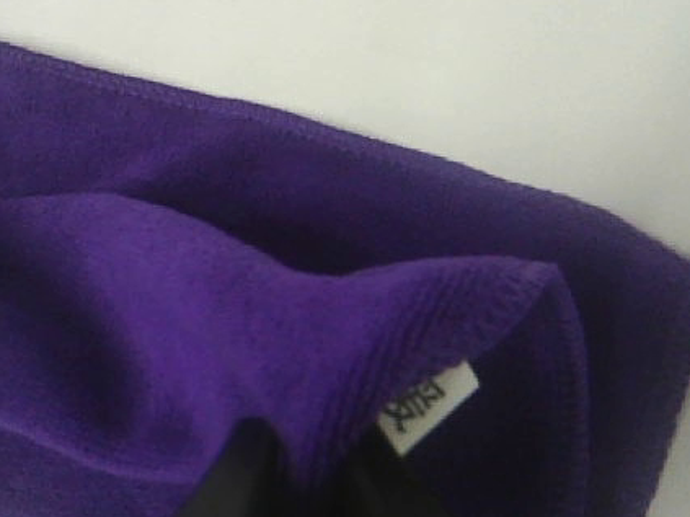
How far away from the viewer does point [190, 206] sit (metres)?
0.188 metres
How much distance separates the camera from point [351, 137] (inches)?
7.2 inches
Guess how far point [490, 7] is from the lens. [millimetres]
185 millimetres
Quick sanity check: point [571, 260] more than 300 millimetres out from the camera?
No
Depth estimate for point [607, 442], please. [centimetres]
17.1 centimetres
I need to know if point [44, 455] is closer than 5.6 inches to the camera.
No
